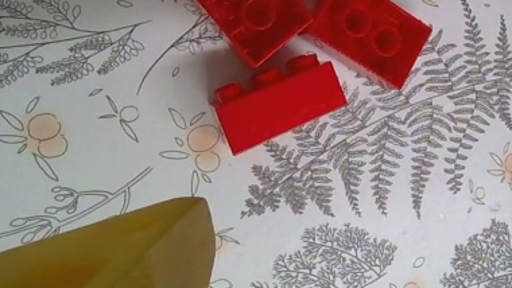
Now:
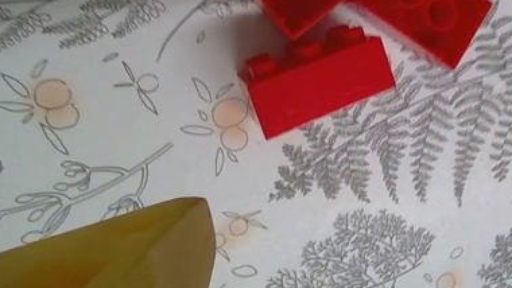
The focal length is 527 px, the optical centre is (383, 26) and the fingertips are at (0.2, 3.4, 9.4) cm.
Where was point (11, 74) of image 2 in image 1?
[8, 110]
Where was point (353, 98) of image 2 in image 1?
[310, 116]
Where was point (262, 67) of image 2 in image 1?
[228, 92]
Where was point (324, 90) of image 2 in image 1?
[283, 110]
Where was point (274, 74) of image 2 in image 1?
[238, 97]
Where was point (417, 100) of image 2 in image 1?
[372, 121]
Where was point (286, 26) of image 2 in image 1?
[249, 56]
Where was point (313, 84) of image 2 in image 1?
[273, 104]
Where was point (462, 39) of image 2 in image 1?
[407, 63]
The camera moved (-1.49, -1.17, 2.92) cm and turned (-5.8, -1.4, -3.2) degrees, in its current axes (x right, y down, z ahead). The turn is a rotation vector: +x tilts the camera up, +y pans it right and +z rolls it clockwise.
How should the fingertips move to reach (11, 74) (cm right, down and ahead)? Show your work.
Same point in image 1: (8, 110)
Lens distortion: small
Without the rotation = (8, 110) rotated by (5.8, 1.4, 3.2) degrees = (28, 35)
Parallax in y = 35 - 74 = -39 px
Pixels from centre = 35 - 26 = 9 px
Depth = (focal length * move down - pixels from centre * move ahead) / parallax = (527 * (-1.17) - 9 * 2.92) / (-39) = (-616.59 - 26.28) / (-39) = -642.87 / (-39) = 16.5 cm
Right of the camera: about -11.8 cm
Down from the camera: about 1.5 cm
Offset = (right, down, depth) - fingertips = (-11.8, 1.5, 16.5) - (0.2, 3.4, 9.4) = (-12.0, -1.9, 7.1) cm
Would the fingertips close on that exact spot? no
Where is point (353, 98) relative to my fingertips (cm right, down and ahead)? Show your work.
Same point in image 1: (310, 116)
Lens distortion: small
Without the rotation = (310, 116) rotated by (5.8, 1.4, 3.2) degrees = (321, 58)
Parallax in y = 58 - 98 = -40 px
Pixels from centre = 58 - 26 = 32 px
Depth = (focal length * move down - pixels from centre * move ahead) / parallax = (527 * (-1.17) - 32 * 2.92) / (-40) = (-616.59 - 93.44) / (-40) = -710.03 / (-40) = 17.8 cm
Right of the camera = (x - centre x) * depth / focal length = (353 - 383) * 17.8 / 527 = -1.0 cm
Down from the camera = (y - centre y) * depth / focal length = (98 - 26) * 17.8 / 527 = 2.4 cm
Offset = (right, down, depth) - fingertips = (-1.0, 2.4, 17.8) - (0.2, 3.4, 9.4) = (-1.2, -1.0, 8.4) cm
Would the fingertips close on that exact spot? no
